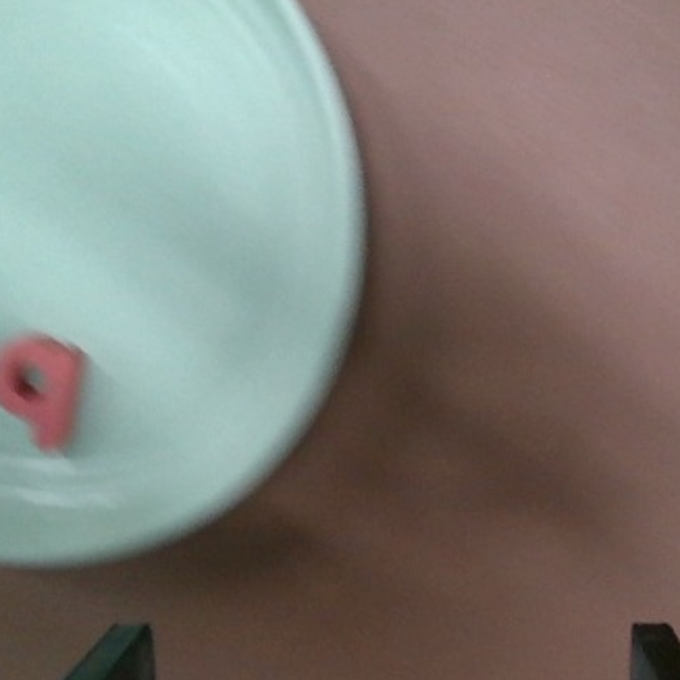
Operator: how far forward along the tool axis is the green plate at pixel (323, 138) relative to the finger tips
Use a full sentence.
Robot: Projected onto the approach axis, the distance from the fingertips to the green plate at pixel (323, 138) comes to 55 millimetres.
Operator: Alignment to the green plate at pixel (323, 138), two components please: lateral and vertical. Use a full sentence.
Robot: For a straight-on approach to the green plate at pixel (323, 138), shift the end effector 21 millimetres to the left and 109 millimetres up.
